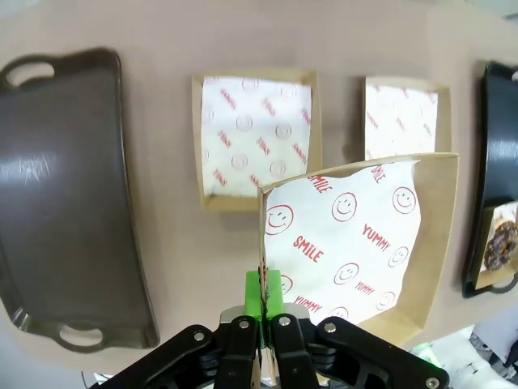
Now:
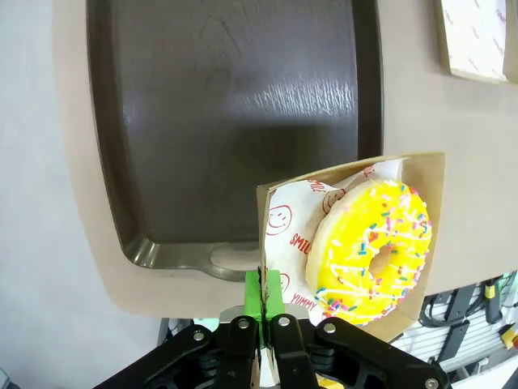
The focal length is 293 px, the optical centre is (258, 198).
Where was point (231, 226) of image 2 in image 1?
[66, 314]
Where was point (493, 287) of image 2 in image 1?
hidden
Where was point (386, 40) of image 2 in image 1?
[150, 177]
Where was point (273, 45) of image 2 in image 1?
[64, 192]
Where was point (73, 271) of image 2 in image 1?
hidden
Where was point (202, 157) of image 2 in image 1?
[40, 268]
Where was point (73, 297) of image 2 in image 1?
hidden
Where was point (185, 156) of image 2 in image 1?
[31, 266]
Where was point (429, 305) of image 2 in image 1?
hidden
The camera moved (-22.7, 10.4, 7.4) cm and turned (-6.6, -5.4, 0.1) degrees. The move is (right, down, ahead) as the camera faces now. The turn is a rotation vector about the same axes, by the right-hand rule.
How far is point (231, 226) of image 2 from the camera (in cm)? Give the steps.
Match in image 1: (66, 314)
Lens distortion: too large to triangulate
Depth by eye ≈ 32.8 cm
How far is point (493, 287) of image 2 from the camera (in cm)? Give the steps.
Match in image 1: hidden, so can't triangulate
Depth by eye ≈ 52.2 cm
